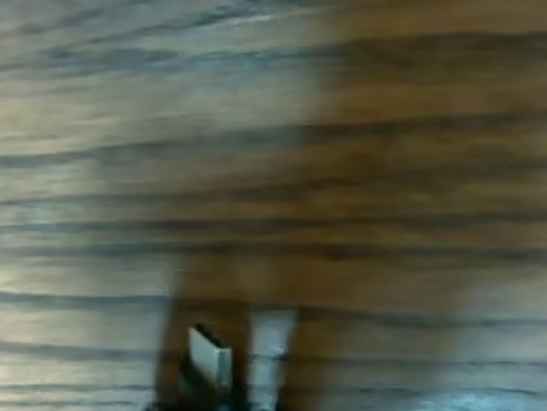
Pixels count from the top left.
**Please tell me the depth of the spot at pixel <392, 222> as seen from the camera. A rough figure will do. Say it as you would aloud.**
eight centimetres

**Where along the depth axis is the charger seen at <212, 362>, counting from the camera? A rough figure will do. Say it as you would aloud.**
nine centimetres

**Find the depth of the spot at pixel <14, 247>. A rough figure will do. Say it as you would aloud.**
nine centimetres

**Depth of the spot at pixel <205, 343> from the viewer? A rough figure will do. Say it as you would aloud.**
nine centimetres

